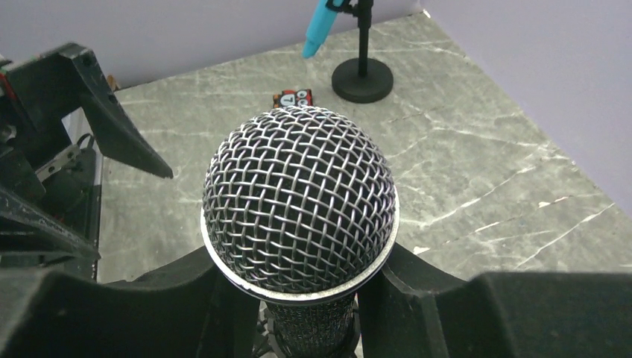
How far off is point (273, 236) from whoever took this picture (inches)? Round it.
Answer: 3
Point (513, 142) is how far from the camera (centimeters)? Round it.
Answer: 52
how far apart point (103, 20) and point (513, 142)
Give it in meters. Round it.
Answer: 0.75
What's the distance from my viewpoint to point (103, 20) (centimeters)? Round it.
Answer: 58
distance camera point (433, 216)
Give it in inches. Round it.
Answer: 18
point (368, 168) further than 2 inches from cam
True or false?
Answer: True
